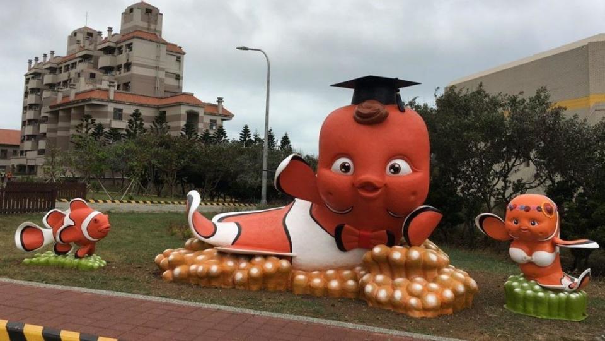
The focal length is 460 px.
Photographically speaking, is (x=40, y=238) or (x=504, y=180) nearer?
(x=40, y=238)

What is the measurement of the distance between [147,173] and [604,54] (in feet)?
98.8

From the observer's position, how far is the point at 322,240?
6.87 m

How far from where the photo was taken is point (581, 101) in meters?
21.1

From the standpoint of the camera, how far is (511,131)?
1351 centimetres

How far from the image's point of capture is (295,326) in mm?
5297

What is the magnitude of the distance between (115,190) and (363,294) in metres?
37.7

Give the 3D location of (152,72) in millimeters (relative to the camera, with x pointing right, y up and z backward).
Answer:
(-18009, 11715, -55781)

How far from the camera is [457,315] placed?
608 centimetres

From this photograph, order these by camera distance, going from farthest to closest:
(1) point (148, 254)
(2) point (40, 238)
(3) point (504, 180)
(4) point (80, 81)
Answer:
1. (4) point (80, 81)
2. (3) point (504, 180)
3. (1) point (148, 254)
4. (2) point (40, 238)

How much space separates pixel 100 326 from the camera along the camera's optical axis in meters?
5.09

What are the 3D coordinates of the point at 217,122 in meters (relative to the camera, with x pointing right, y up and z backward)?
(-10.08, 5.73, -55.12)

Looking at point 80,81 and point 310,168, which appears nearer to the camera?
point 310,168

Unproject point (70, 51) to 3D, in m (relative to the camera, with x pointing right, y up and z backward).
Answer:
(-33.41, 17.09, -66.69)

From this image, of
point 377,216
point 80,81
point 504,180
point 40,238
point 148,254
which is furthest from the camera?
point 80,81

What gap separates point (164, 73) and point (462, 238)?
48.0 metres

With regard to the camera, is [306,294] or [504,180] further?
[504,180]

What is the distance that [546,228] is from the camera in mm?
6168

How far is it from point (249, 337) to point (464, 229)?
45.6 feet

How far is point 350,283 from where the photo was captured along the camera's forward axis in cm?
671

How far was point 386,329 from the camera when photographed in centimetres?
519

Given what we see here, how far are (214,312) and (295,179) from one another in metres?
2.31

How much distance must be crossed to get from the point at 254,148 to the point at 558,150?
21374mm
